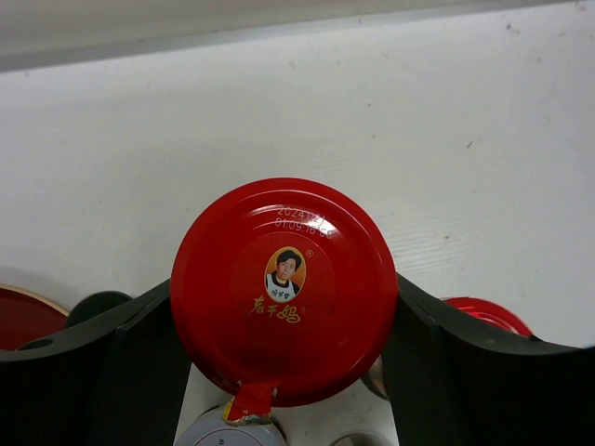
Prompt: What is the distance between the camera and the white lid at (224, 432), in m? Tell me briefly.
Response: The camera is separated from the white lid at (224, 432) by 0.178 meters.

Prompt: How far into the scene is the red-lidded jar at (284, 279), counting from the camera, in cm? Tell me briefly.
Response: The estimated depth of the red-lidded jar at (284, 279) from the camera is 10.2 centimeters.

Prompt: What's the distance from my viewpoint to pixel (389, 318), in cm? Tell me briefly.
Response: Pixel (389, 318) is at a depth of 10.4 centimeters.

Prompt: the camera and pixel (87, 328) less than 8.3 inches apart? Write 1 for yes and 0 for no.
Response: 1

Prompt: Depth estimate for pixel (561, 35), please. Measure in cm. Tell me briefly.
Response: The range from the camera to pixel (561, 35) is 36.2 centimeters.

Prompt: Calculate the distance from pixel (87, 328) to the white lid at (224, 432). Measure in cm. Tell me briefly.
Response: The segment joining pixel (87, 328) and the white lid at (224, 432) has a length of 12.1 centimeters.

